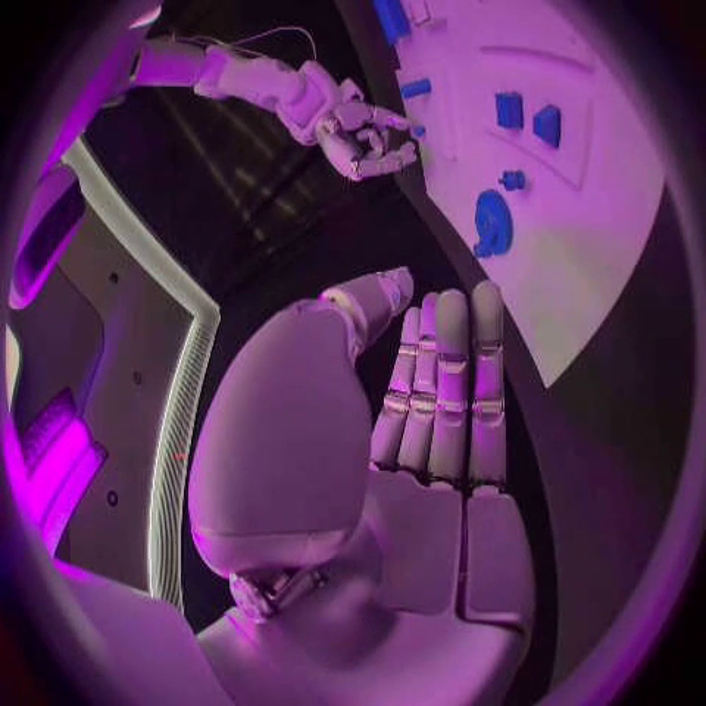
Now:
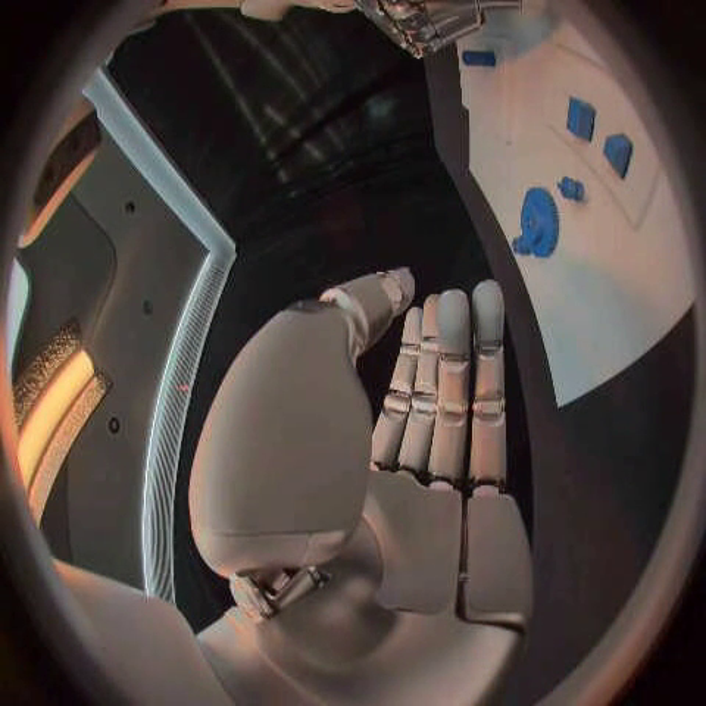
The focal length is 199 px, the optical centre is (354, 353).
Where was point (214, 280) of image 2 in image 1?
[200, 345]
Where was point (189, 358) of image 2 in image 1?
[182, 425]
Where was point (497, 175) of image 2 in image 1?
[451, 192]
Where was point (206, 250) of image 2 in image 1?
[191, 316]
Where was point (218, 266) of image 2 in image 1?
[204, 331]
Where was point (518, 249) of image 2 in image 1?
[480, 254]
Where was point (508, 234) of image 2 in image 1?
[469, 243]
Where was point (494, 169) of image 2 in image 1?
[448, 188]
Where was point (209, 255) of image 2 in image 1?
[194, 320]
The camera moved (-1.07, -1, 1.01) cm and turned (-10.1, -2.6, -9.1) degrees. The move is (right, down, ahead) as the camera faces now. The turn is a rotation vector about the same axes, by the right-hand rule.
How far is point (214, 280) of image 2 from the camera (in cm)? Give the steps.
Match in image 1: (200, 345)
Lens distortion: too large to triangulate
Estimated depth ~ 140.1 cm
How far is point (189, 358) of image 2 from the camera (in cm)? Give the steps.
Match in image 1: (182, 425)
Lens distortion: too large to triangulate
Estimated depth ~ 113.1 cm
